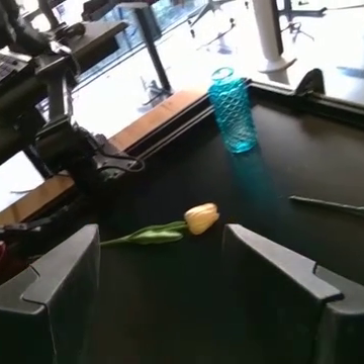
* **hand lateral shift for the cream tulip at pixel (200, 216):** right 7.6 centimeters
* **the cream tulip at pixel (200, 216) depth (from camera):** 44.7 centimeters
